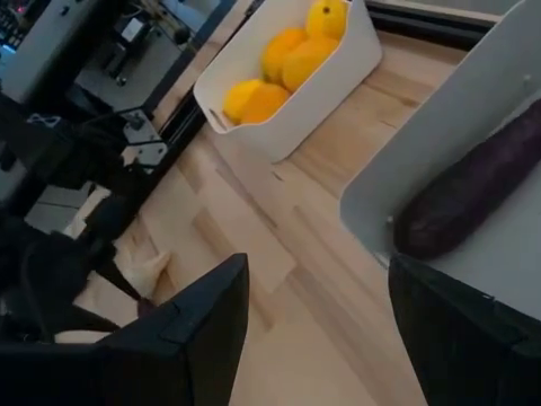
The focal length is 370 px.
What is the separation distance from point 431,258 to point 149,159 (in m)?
0.466

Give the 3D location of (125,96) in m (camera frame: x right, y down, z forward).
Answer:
(-1.165, -0.860, 3.023)

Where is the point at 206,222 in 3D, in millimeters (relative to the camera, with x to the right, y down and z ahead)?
(-79, 25, 466)

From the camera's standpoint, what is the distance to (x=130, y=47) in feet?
11.009

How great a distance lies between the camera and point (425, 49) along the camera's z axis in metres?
0.357

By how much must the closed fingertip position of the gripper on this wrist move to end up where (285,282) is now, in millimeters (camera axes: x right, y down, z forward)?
(-1, 56, 242)

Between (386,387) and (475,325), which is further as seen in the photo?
(386,387)

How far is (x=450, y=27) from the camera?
0.334 metres

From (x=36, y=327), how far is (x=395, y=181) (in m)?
0.330

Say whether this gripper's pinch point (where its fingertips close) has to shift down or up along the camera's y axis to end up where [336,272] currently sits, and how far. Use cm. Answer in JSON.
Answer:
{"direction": "down", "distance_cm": 4.1}

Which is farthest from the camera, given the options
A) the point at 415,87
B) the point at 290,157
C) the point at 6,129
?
the point at 6,129

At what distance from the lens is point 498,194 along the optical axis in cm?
23.2

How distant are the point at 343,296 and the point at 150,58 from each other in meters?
3.196

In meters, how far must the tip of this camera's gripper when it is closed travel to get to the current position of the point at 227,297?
0.038

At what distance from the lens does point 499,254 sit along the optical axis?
0.241 meters

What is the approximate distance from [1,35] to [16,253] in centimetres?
377.0

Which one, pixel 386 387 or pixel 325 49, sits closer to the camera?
pixel 386 387

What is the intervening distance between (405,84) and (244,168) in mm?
210

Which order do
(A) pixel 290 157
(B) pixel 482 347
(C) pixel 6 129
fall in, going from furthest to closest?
1. (C) pixel 6 129
2. (A) pixel 290 157
3. (B) pixel 482 347

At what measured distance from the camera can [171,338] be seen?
6.0 cm

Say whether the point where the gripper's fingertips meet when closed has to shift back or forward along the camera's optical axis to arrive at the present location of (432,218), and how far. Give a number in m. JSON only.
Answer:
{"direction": "forward", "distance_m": 0.133}

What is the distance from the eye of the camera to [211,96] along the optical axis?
451mm

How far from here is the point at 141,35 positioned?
3351 millimetres

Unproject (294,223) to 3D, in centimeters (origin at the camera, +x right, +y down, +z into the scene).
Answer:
(2.5, 2.1, 37.3)

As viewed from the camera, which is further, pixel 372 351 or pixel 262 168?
pixel 262 168

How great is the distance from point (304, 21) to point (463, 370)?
1.444 ft

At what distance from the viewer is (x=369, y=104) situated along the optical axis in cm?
37.5
